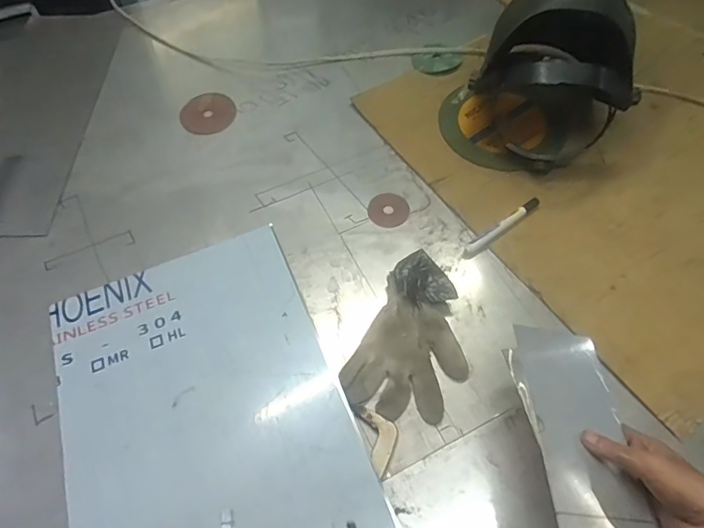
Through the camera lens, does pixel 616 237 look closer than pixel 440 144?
Yes

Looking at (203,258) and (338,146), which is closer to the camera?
(203,258)

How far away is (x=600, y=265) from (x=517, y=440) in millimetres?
289

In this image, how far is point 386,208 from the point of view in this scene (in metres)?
0.76

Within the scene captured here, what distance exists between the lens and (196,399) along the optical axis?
0.58 metres

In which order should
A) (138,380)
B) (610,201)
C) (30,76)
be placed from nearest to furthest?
(138,380), (610,201), (30,76)

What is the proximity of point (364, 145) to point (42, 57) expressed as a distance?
658 millimetres

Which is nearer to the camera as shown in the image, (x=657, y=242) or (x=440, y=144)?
(x=657, y=242)

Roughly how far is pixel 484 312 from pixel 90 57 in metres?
0.86

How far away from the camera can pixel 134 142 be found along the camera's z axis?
0.83 meters

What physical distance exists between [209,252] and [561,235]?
519 mm

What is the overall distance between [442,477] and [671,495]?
226 mm

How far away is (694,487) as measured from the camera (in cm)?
42.6

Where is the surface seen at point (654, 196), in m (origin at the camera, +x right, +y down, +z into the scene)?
(0.468, -0.105, 0.757)

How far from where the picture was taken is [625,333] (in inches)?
25.17

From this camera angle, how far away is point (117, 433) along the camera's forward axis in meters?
0.56

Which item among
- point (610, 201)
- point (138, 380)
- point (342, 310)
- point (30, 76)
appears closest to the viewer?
point (138, 380)

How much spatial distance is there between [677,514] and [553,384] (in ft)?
0.49

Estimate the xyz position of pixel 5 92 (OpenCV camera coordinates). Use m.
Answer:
(-0.625, -0.310, 0.882)

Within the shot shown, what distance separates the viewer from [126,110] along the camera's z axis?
0.86m

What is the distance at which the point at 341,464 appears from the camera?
52.6 cm

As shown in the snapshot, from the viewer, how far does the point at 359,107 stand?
2.821 feet

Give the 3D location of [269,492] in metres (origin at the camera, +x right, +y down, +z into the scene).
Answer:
(-0.087, 0.241, 0.516)
